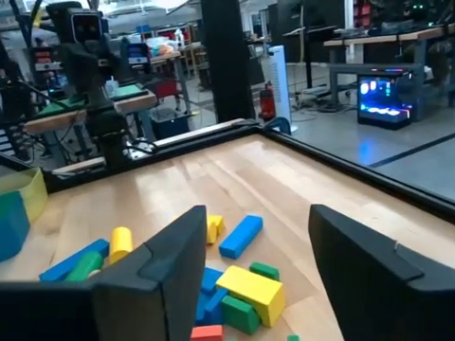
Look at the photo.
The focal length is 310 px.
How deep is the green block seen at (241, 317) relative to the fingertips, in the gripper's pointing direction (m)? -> 0.117m
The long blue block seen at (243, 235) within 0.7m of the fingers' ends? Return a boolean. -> true
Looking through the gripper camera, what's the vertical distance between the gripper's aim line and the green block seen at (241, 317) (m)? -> 0.165m down
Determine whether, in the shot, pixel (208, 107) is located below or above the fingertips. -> above
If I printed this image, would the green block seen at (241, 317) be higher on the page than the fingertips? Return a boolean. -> false
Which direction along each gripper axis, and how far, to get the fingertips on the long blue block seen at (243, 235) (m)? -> 0.010m right, 0.161m down, 0.246m forward
